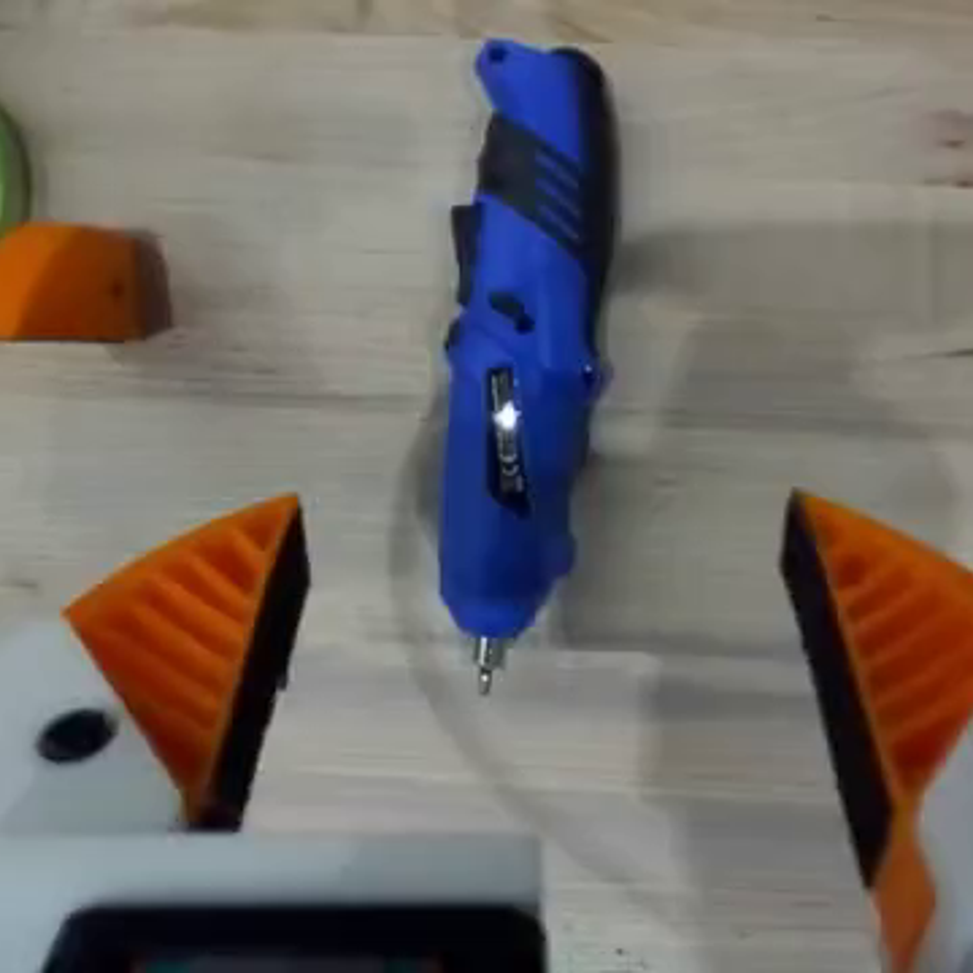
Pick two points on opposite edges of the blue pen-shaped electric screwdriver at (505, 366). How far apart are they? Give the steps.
True span ≈ 5.4 cm
Edges: (448, 362), (604, 375)
Span in the image = √((604 - 448)² + (375 - 362)²) = 157 px
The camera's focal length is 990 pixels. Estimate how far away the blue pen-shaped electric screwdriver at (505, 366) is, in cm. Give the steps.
Depth = focal length × true span / span in the image = 990 × 5.4 / 157 = 34.1 cm
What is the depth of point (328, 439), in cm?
37.7
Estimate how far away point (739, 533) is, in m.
0.375
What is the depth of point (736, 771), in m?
0.387
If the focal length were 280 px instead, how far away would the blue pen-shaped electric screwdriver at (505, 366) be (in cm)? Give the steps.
Depth = focal length × true span / span in the image = 280 × 5.4 / 157 = 9.6 cm
